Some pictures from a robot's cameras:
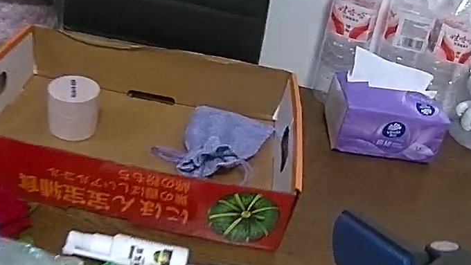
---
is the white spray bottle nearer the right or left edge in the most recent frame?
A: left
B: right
A
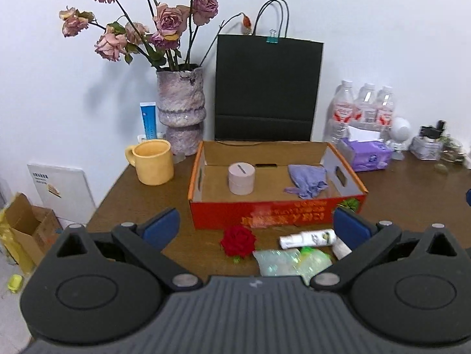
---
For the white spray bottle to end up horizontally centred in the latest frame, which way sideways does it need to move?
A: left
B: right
A
